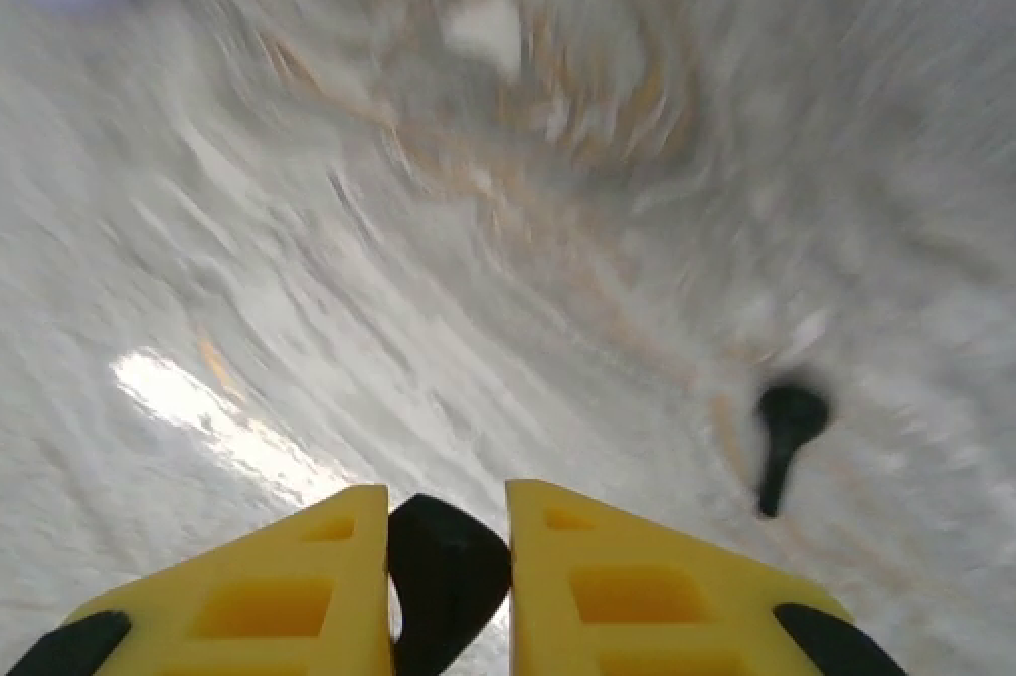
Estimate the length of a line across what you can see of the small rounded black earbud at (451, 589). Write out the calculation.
Actual size ≈ 1.8 cm
Opposite edges: (445, 502), (456, 658)
Size in pixels = √((456 − 445)² + (658 − 502)²) = 156 px
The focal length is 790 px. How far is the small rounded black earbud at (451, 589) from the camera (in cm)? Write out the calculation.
Depth = focal length × actual size ÷ size in pixels = 790 × 1.8 ÷ 156 = 9.1 cm
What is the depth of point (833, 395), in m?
0.184
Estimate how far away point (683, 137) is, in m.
0.188
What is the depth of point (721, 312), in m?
0.188
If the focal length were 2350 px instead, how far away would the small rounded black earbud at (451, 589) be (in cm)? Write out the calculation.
Depth = focal length × actual size ÷ size in pixels = 2350 × 1.8 ÷ 156 = 27.1 cm
